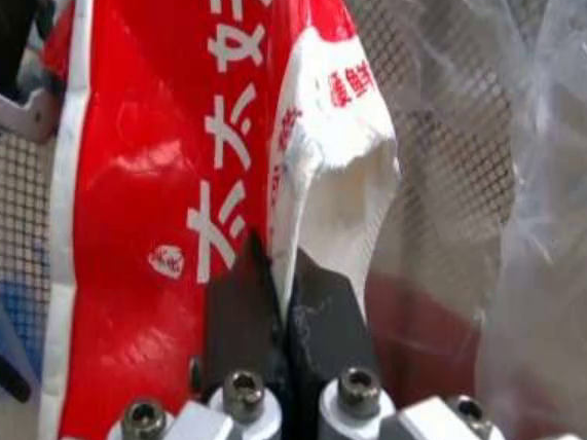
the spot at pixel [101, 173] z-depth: 13.6 centimeters
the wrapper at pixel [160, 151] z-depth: 14.1 centimeters
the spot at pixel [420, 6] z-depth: 18.3 centimeters
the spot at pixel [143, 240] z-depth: 13.9 centimeters
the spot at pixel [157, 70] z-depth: 14.2 centimeters
